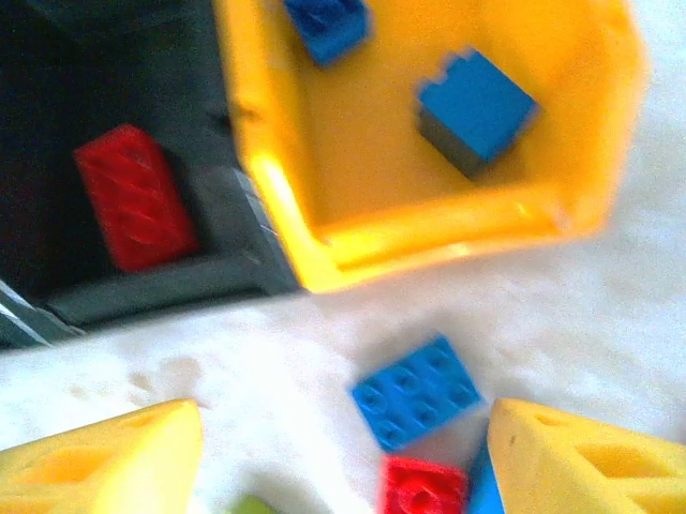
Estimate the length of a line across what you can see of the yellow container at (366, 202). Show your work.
Real span ≈ 12.5 cm
Opposite edges: (237, 145), (627, 145)
Span in the image = 627 - 237 = 390 px
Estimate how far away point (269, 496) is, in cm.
20.0
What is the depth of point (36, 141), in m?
0.191
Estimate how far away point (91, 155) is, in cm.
20.2
